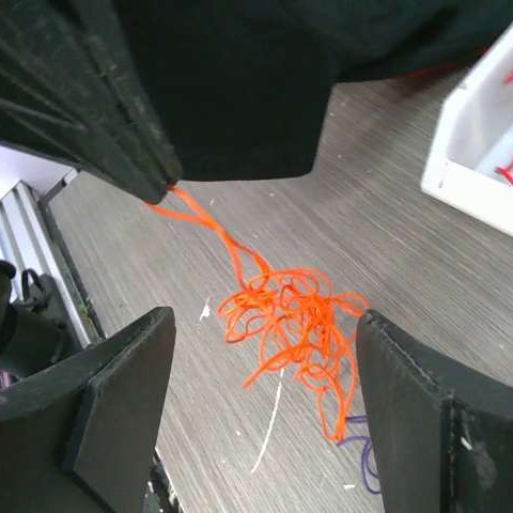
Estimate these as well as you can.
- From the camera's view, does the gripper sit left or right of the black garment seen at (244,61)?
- Right
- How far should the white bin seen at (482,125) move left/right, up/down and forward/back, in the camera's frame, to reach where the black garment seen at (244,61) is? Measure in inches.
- Left 6.7 in, up 1.0 in and back 2.0 in
